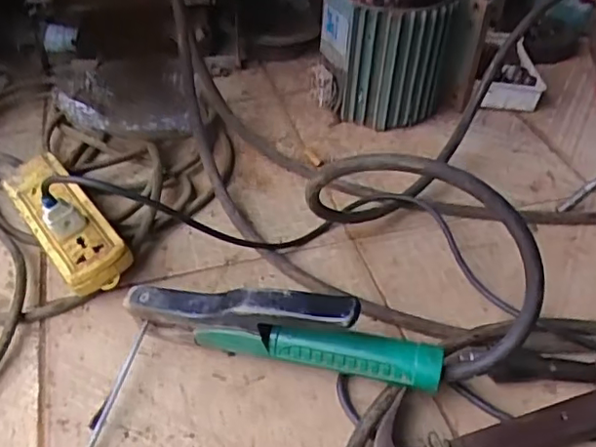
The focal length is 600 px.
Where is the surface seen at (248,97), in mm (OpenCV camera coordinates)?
(-71, -181, 861)

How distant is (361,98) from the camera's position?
0.753m

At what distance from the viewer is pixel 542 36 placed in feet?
2.937

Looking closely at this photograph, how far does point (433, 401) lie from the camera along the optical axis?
47.4cm

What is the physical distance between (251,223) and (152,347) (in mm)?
171

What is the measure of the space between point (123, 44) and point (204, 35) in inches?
4.89

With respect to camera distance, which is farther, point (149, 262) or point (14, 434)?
point (149, 262)

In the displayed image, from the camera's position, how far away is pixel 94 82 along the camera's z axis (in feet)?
2.579

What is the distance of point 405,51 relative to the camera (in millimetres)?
713

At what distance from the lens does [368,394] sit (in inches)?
18.98

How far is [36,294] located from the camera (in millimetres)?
577

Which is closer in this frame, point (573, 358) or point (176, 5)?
point (573, 358)

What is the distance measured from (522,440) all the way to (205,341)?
10.03 inches

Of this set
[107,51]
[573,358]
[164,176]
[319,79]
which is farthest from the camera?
[107,51]

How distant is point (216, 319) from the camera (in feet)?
1.554

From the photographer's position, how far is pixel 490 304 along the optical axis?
0.544 m

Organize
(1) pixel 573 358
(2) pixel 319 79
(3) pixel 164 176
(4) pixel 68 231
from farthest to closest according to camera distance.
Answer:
(2) pixel 319 79, (3) pixel 164 176, (4) pixel 68 231, (1) pixel 573 358

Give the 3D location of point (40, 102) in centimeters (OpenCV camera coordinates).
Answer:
(-34.5, -16.2, 81.4)

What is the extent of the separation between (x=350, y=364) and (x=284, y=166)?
0.310 meters

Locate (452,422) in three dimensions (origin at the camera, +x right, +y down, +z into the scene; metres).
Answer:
(0.121, 0.156, 0.474)

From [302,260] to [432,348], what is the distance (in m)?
0.184

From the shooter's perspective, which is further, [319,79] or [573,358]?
[319,79]

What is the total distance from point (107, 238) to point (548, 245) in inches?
17.19
